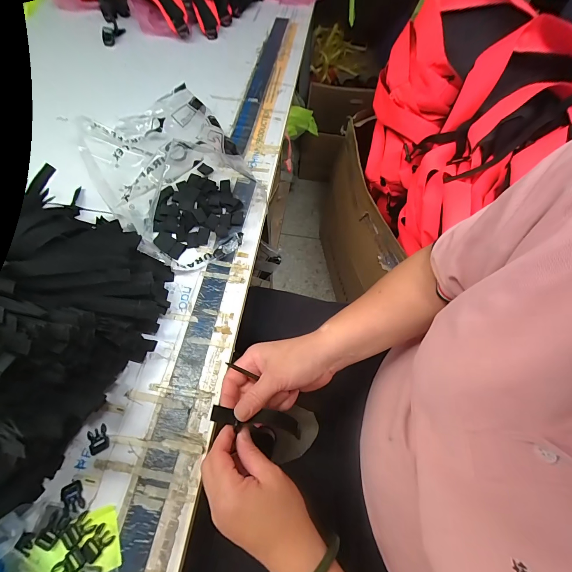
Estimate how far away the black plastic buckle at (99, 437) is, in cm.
37.5
